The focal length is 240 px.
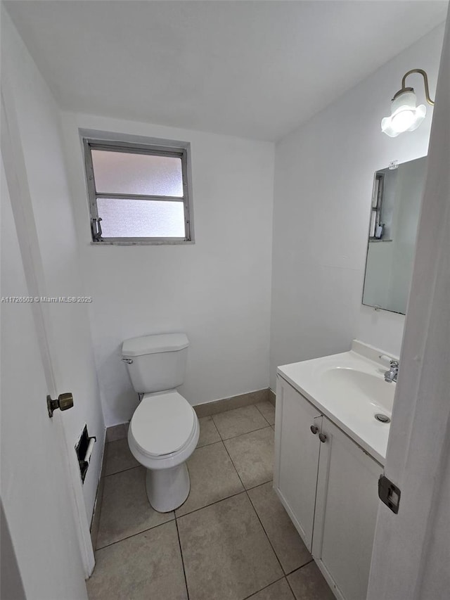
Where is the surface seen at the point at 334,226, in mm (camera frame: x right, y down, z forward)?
(646, -436, 1427)

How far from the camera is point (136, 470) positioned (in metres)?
1.62

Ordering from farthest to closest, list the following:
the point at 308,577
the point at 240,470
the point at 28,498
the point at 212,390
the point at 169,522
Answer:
the point at 212,390
the point at 240,470
the point at 169,522
the point at 308,577
the point at 28,498

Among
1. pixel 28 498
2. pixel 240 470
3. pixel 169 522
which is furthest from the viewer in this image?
pixel 240 470

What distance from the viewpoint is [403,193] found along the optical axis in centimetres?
108

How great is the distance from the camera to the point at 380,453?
2.31 ft

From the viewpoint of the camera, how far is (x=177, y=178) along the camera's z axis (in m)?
1.79

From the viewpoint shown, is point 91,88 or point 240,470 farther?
point 240,470

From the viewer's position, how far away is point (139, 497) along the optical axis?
143 centimetres

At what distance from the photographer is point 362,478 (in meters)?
0.77

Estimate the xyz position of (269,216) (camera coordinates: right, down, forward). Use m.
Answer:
(0.36, -0.68, 1.97)

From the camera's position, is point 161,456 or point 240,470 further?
point 240,470

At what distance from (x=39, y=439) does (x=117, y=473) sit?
4.46 ft

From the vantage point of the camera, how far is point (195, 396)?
6.78 ft

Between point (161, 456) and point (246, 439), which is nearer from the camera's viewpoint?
point (161, 456)

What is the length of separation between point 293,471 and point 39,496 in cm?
104

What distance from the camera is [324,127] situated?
1424mm

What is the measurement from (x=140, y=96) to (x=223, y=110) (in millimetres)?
466

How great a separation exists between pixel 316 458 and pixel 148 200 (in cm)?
181

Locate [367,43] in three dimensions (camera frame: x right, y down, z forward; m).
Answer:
(0.58, -1.04, 0.98)

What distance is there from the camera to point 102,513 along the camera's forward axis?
53.1 inches

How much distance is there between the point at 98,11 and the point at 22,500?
4.63 ft

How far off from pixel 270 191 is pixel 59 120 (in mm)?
1421
